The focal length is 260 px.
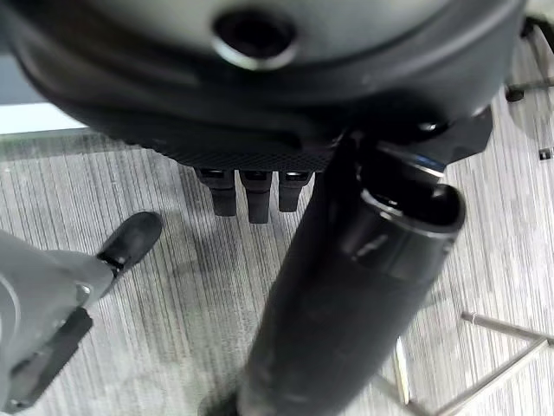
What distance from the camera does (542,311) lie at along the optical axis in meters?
1.03

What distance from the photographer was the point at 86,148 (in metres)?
0.51

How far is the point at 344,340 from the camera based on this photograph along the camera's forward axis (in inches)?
2.69

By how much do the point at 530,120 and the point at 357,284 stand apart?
1.33 m

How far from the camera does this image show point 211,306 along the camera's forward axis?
1.935ft

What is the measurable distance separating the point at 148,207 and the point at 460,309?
0.97m

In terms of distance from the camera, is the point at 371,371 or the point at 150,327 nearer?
the point at 371,371

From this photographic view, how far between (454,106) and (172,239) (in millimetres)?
581

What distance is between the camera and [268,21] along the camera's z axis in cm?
4.2

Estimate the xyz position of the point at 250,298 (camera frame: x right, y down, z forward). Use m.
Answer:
(-0.092, 0.190, 0.619)

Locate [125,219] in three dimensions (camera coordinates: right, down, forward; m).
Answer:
(-0.332, 0.003, 0.530)

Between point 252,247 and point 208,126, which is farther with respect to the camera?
point 252,247

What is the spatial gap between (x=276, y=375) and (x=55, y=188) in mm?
608

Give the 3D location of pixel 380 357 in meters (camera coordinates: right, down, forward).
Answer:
(0.026, 0.039, 0.074)

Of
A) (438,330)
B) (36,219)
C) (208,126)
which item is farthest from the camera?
(438,330)

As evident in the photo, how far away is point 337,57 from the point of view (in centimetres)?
4.6

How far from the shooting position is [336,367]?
0.07 metres

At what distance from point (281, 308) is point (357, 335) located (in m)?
0.02

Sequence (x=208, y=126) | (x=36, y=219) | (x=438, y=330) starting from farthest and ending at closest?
(x=438, y=330), (x=36, y=219), (x=208, y=126)

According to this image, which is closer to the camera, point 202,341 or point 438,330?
point 202,341

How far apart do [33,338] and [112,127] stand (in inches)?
8.21

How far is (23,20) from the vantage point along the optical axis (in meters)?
0.04

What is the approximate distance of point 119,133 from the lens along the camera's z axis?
6.5 cm
